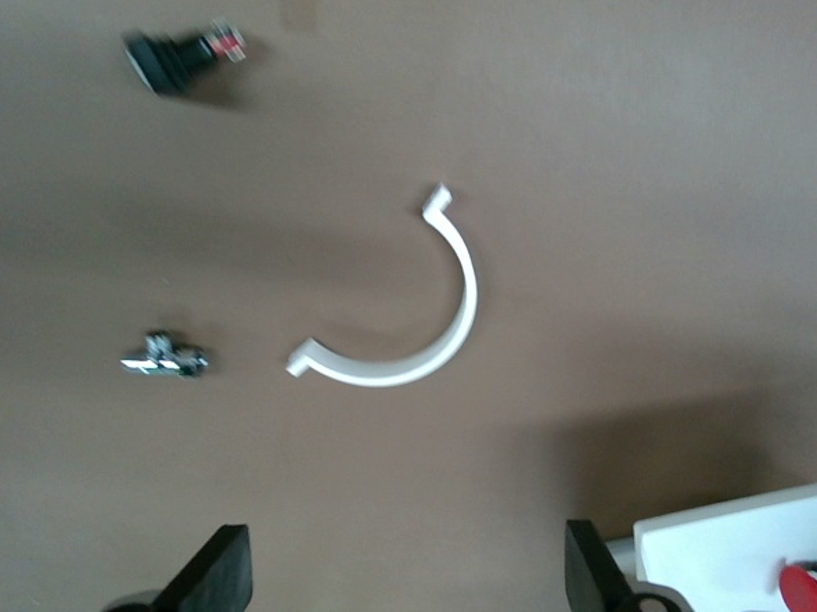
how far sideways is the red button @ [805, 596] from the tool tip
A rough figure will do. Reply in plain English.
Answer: The off-center distance of the red button @ [805, 596] from the gripper centerline is 27 cm to the right.
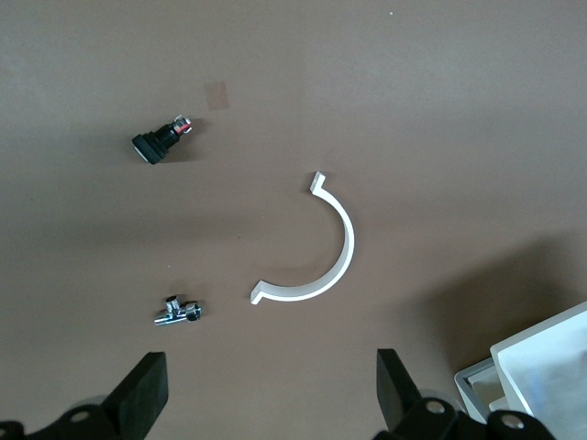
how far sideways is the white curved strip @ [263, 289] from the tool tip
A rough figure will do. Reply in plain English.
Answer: The off-center distance of the white curved strip @ [263, 289] from the gripper centerline is 3 cm to the left.
